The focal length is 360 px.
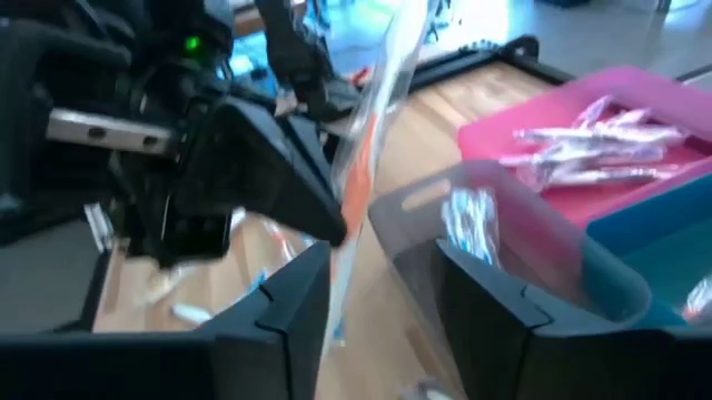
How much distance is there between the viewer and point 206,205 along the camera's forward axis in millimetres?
168

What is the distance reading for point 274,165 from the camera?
6.24 inches

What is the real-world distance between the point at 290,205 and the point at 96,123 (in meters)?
0.08

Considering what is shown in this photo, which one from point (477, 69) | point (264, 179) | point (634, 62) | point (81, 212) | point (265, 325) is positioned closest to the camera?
point (265, 325)

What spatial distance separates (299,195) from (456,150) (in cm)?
40.3

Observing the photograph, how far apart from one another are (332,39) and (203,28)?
3563mm

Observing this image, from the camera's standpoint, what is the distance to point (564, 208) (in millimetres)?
395

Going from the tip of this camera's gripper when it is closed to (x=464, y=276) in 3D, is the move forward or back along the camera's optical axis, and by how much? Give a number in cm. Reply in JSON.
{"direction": "back", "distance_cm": 2.9}

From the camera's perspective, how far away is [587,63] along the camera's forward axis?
2249mm

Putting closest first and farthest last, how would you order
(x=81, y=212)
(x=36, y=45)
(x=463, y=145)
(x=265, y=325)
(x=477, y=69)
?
(x=265, y=325) → (x=36, y=45) → (x=463, y=145) → (x=81, y=212) → (x=477, y=69)

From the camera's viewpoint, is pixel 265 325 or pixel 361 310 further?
pixel 361 310

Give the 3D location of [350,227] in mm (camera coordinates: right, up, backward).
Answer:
(-2, -13, -156)

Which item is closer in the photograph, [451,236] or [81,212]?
[451,236]

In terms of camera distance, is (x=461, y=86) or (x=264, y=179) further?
(x=461, y=86)

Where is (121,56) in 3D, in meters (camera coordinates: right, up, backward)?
(-0.090, 0.054, -0.138)

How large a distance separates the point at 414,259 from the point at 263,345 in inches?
13.74

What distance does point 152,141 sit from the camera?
0.503ft

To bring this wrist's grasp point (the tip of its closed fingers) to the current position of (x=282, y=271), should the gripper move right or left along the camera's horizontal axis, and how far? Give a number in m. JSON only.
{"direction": "left", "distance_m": 0.027}

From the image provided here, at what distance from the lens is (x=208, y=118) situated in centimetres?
15.4

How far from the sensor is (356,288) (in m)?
0.38

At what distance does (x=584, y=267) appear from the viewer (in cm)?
29.1

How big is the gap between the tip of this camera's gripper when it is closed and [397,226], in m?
0.26

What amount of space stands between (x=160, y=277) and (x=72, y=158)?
35.0 centimetres

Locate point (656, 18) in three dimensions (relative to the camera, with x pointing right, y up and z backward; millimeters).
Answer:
(2093, 1236, -2489)

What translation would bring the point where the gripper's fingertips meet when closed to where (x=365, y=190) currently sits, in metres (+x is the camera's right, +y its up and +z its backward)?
(-0.006, 0.021, -0.047)

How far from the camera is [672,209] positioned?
32.3 cm

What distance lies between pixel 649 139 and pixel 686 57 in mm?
2397
